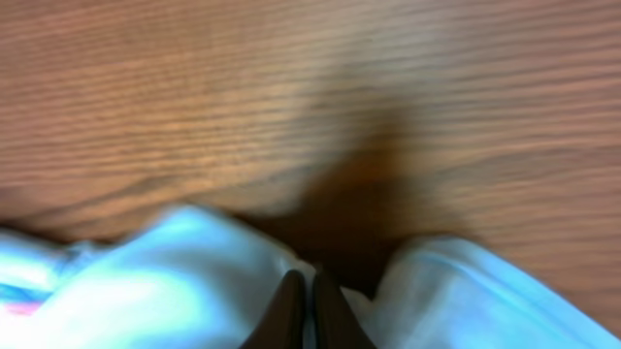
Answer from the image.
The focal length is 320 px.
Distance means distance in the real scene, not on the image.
distance from the point at (338, 197) to the point at (298, 112) is roughly 4.2 cm
Of the two, the point at (581, 145) and the point at (175, 36), the farther is the point at (175, 36).
The point at (298, 112) sits 13.9 cm from the camera.
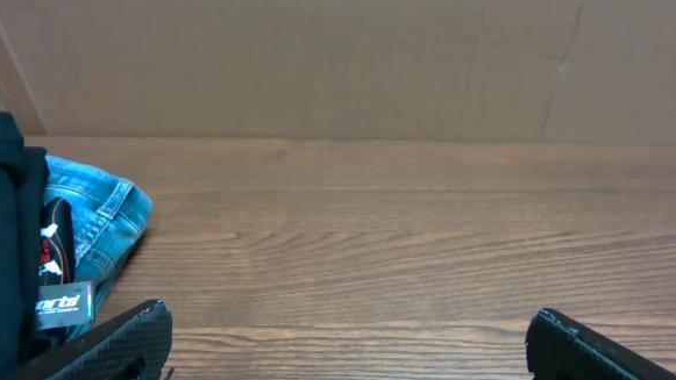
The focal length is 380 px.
distance from the point at (427, 8) to the point at (514, 316) is roughly 41.7 cm
Of the two, the point at (427, 8) and the point at (641, 127), the farther is the point at (641, 127).
The point at (79, 251) sits 28.5 cm from the camera.
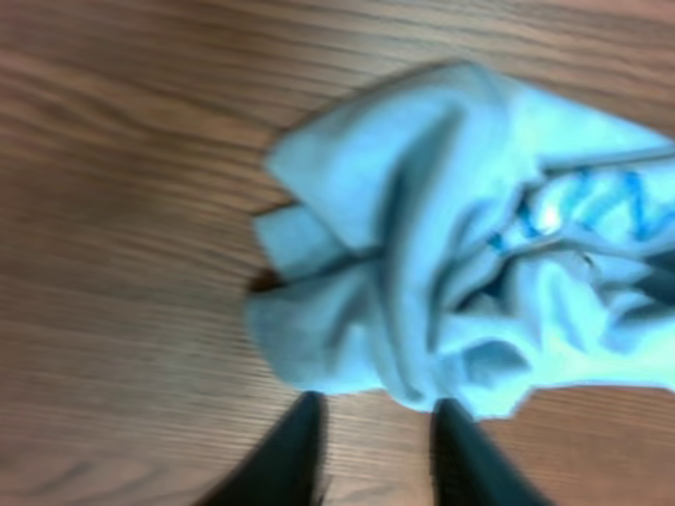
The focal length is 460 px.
distance from the point at (256, 235) to the point at (618, 468) is roughly 23.2 cm
Of the two, the point at (200, 37) and the point at (618, 468), the farther is the point at (618, 468).
The point at (256, 235) sits 17.8 cm from the camera.
